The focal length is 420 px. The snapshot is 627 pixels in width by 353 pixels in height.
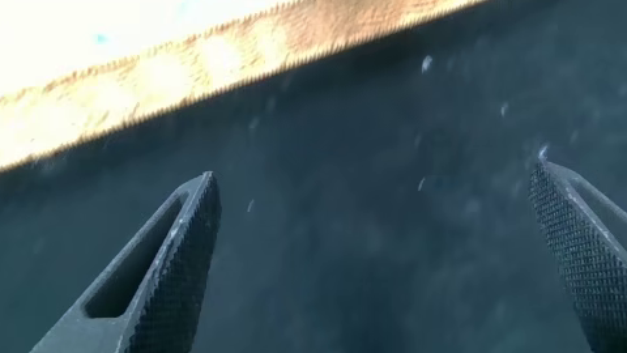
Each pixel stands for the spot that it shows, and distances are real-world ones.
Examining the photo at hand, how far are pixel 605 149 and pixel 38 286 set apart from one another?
13.48 inches

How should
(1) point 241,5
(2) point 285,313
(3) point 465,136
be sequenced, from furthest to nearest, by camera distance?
(3) point 465,136 → (2) point 285,313 → (1) point 241,5

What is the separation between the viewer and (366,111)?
26.1 cm

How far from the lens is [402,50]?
0.890 feet

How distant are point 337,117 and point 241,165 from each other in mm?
65

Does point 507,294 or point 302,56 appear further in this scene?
point 302,56

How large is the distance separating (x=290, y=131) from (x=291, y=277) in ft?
0.287

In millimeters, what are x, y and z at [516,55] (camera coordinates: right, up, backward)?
(131, 78, -267)

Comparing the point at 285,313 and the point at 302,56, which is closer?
the point at 285,313

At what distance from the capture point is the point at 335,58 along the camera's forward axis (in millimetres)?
272

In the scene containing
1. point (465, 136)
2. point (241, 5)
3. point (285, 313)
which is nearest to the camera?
point (241, 5)

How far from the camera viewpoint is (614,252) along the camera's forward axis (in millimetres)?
79

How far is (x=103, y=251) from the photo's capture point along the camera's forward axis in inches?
9.66

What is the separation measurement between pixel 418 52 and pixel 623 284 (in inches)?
8.60

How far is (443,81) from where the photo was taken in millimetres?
264

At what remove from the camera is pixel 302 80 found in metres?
0.269

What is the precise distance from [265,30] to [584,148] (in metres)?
0.202

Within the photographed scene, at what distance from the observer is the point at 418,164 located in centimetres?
25.0

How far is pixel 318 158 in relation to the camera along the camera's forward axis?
25.4 cm

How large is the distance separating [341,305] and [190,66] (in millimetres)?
155

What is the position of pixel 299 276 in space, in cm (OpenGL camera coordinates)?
(-0.7, -5.6, -23.6)

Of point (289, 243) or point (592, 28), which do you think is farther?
point (592, 28)

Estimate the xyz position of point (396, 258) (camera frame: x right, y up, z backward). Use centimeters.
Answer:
(4.7, -4.6, -23.6)
